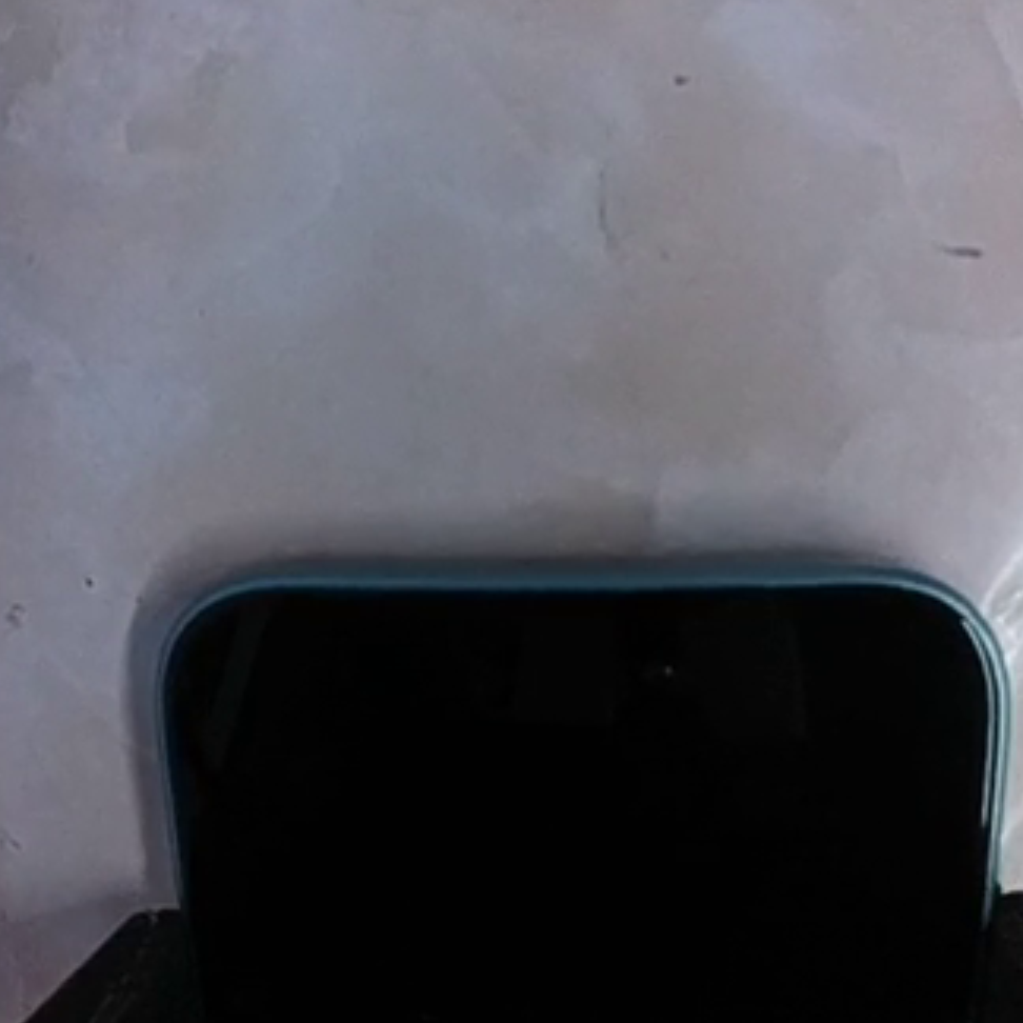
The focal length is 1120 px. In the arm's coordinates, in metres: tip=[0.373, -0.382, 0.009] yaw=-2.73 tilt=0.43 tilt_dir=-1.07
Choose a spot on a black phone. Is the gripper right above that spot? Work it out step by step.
Black phone: pixel (601, 857)
Going straight down, the gripper lands at: (579, 971)
Error right in the picture ~ 0.002 m
Error up in the picture ~ 0.013 m
Picture right, in the arm's axes = (cos(yaw), sin(yaw)) = (cos(-2.73), sin(-2.73)) = (-0.916, -0.400)
Picture up, in the arm's axes = (-sin(yaw), cos(yaw)) = (0.400, -0.916)
Move = error right * picture right + error up * picture up = 0.002 * (-0.916, -0.400) + 0.013 * (0.400, -0.916) = (0.003, -0.013) m
New position = tip + move = (0.373, -0.382) + (0.003, -0.013) = (0.376, -0.395) m
Distance to move = sqrt(0.003**2 + (-0.013)**2) = 0.013 m
Lined up (within 0.02 m)? 0.013 < 0.02, so yes
